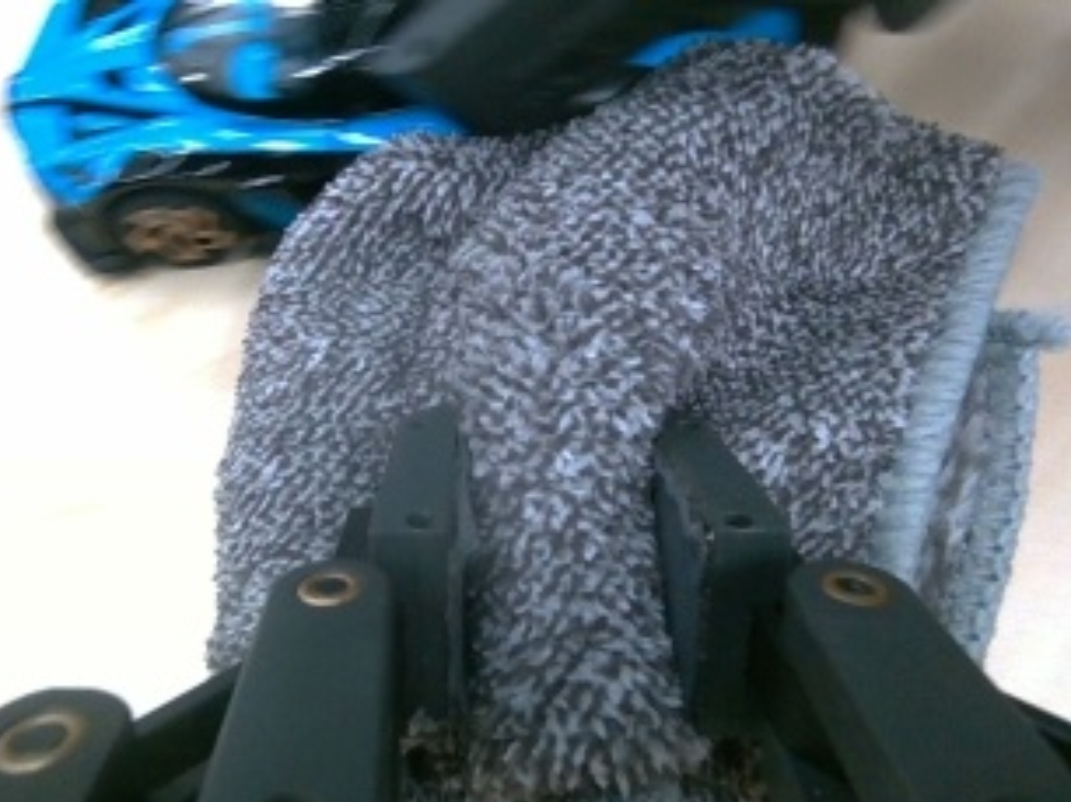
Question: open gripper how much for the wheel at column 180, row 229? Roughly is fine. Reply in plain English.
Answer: The wheel at column 180, row 229 has a width of 21 millimeters.

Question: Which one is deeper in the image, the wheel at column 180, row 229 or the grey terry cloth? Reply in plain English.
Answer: In this photo, of the grey terry cloth and the wheel at column 180, row 229, the more distant one is the wheel.

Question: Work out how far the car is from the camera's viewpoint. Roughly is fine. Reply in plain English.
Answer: Relative to the camera, the car sits at a depth of 129 millimeters.

